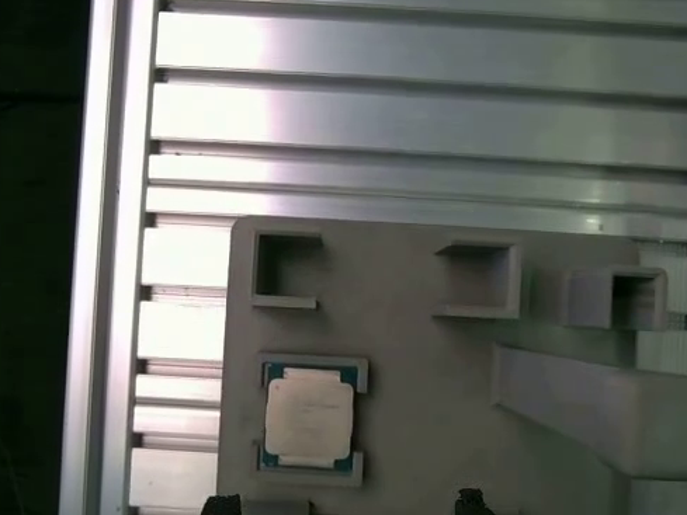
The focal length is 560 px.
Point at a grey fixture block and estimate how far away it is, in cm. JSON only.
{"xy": [651, 424], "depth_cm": 15.4}
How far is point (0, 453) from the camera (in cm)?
113.4
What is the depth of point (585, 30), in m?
0.305
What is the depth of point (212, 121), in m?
0.304
